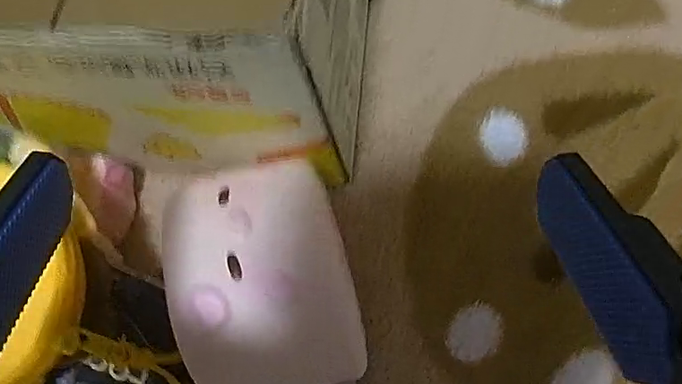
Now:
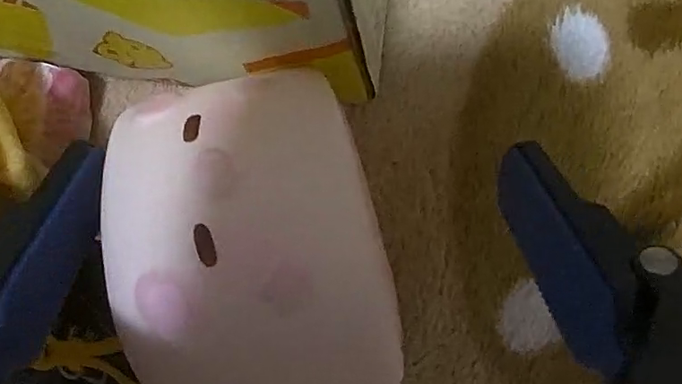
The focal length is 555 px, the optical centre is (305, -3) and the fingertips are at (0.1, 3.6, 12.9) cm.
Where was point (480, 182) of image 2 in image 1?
[425, 239]
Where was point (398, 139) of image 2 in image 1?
[365, 209]
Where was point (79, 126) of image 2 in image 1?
[127, 203]
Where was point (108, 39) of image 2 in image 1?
[157, 138]
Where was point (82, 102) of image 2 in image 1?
[128, 186]
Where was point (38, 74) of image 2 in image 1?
[95, 164]
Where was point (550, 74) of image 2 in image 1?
[479, 159]
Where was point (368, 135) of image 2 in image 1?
[343, 207]
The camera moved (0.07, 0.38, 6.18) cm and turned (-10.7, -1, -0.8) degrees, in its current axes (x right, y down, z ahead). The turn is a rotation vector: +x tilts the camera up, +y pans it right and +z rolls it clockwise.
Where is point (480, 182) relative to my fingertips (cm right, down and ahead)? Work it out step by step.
Same point in image 1: (425, 239)
Lens distortion: too large to triangulate
Depth by eye ≈ 13.8 cm
Right of the camera ≈ 4.7 cm
Down from the camera ≈ 5.0 cm
Offset = (right, down, depth) - fingertips = (4.7, 5.0, 13.8) - (0.1, 3.6, 12.9) = (4.6, 1.4, 0.9) cm
Would closing now pinch that exact spot? maybe
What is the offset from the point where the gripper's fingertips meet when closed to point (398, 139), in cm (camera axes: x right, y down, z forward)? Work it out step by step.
Same point in image 1: (365, 209)
Lens distortion: too large to triangulate
Depth by eye ≈ 14.9 cm
Right of the camera = (x - centre x) · depth / focal length = (398 - 305) · 14.9 / 555 = 2.5 cm
Down from the camera = (y - centre y) · depth / focal length = (139 - (-3)) · 14.9 / 555 = 3.8 cm
Offset = (right, down, depth) - fingertips = (2.5, 3.8, 14.9) - (0.1, 3.6, 12.9) = (2.4, 0.2, 2.0) cm
Would closing now pinch that exact spot? no
